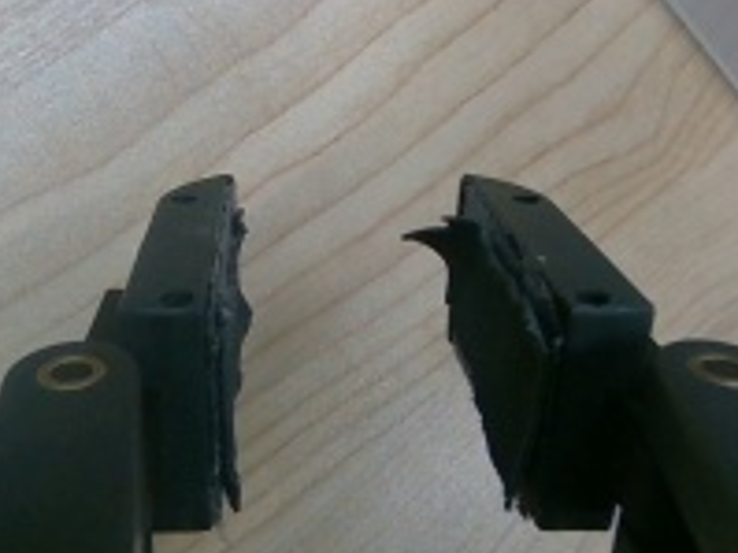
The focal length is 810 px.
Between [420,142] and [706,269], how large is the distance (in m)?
0.059

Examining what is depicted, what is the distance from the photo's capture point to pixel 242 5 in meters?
0.144

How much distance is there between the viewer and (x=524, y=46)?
15.5 centimetres

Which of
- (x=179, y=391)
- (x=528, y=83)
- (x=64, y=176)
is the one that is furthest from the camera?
(x=528, y=83)

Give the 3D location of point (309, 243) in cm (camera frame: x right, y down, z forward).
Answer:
(-1.1, -0.6, 14.2)

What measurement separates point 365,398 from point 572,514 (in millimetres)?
58

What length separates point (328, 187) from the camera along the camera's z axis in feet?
0.471

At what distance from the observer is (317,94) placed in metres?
0.145

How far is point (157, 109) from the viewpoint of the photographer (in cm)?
13.8

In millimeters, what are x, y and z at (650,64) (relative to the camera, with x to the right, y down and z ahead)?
(54, -41, 160)

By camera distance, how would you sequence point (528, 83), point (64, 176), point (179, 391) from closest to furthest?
point (179, 391)
point (64, 176)
point (528, 83)

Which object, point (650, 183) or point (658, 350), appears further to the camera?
point (650, 183)

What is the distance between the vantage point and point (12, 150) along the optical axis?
0.132 m

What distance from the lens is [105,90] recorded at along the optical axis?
136 mm

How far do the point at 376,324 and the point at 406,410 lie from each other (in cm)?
1.6

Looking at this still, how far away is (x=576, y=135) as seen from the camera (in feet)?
0.509

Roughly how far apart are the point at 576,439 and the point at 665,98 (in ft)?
0.324

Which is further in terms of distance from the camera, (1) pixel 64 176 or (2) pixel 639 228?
(2) pixel 639 228

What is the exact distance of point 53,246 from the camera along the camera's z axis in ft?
0.433

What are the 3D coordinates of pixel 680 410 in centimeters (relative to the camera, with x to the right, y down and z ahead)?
(2.7, 1.1, 7.2)

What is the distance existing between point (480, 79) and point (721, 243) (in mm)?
55

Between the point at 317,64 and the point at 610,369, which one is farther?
the point at 317,64
